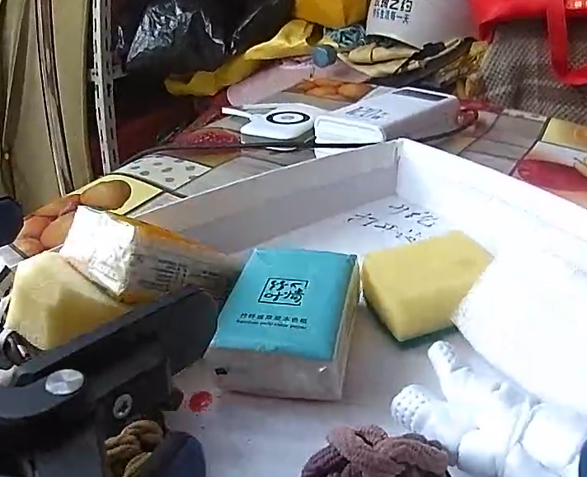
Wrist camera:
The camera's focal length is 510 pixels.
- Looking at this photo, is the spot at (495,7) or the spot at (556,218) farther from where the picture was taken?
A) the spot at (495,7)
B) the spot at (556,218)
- A
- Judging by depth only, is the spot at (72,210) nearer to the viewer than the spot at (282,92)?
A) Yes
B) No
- A
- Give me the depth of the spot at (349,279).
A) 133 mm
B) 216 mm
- B
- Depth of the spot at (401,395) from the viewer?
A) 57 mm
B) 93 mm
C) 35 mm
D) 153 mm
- D
